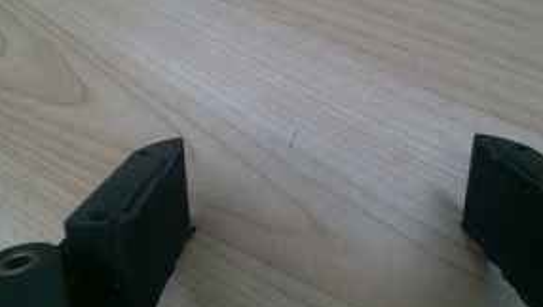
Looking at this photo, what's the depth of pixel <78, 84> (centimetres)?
13.0
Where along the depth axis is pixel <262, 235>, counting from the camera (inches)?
4.1
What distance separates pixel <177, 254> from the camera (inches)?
3.6
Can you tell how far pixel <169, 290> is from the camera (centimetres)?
10.1
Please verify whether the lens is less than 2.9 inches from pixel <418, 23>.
no
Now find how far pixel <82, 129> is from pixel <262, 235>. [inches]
2.4
